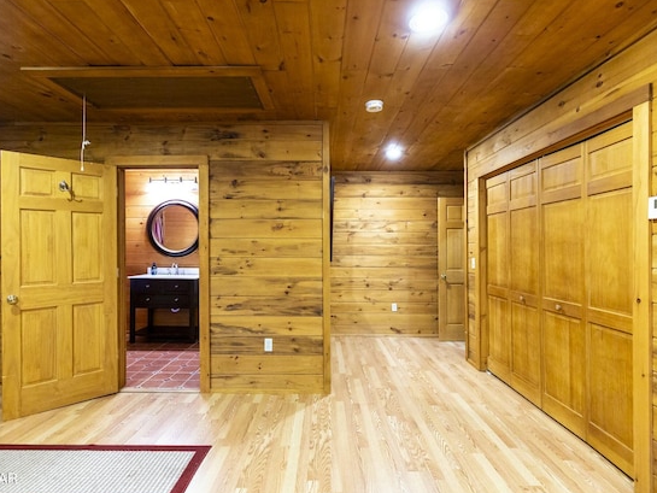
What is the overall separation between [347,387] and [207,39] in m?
2.83

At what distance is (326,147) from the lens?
308cm

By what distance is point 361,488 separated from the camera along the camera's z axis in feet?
6.16

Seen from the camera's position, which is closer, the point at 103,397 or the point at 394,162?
the point at 103,397

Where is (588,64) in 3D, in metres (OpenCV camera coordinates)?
(1.53, -1.07, 2.20)

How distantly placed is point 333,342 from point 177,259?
248 centimetres

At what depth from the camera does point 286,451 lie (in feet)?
7.22

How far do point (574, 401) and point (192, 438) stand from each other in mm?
2516

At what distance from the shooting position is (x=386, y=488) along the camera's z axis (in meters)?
1.89

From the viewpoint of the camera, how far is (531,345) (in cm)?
295

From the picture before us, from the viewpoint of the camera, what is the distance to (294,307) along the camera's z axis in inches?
122

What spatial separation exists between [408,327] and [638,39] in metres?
3.99

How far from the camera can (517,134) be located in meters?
3.03

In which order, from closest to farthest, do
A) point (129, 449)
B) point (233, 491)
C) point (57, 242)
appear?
point (233, 491) < point (129, 449) < point (57, 242)

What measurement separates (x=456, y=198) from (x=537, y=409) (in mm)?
2913

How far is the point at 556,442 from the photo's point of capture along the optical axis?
237 cm

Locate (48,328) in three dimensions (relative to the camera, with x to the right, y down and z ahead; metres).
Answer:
(-2.12, 0.62, 2.66)

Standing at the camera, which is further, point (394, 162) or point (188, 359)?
point (394, 162)

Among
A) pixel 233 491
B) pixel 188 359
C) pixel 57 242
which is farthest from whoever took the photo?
pixel 188 359

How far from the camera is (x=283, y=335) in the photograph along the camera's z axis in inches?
121

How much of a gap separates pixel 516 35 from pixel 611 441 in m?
2.30

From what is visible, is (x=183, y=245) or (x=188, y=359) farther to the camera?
(x=183, y=245)

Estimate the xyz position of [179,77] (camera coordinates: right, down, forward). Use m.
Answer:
(-0.95, -1.07, 2.25)
